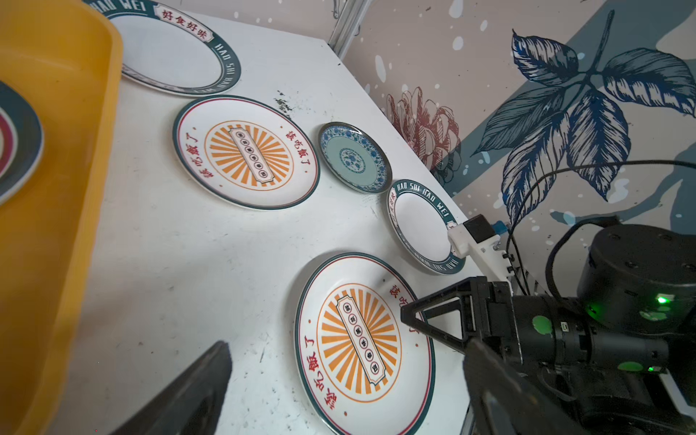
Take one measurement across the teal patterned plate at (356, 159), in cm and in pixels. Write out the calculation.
Real size ≈ 15.2 cm
Edges: (323, 126), (386, 189)
Apparent size = √((386 - 323)² + (189 - 126)²) = 89 px
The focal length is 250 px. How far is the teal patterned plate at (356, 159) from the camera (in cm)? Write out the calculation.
Depth = focal length × real size / apparent size = 250 × 15.2 / 89 = 42.7 cm
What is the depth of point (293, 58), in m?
0.52
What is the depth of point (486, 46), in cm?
48.9
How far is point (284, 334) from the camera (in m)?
0.24
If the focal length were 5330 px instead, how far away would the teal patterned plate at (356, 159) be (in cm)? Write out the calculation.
Depth = focal length × real size / apparent size = 5330 × 15.2 / 89 = 910.3 cm
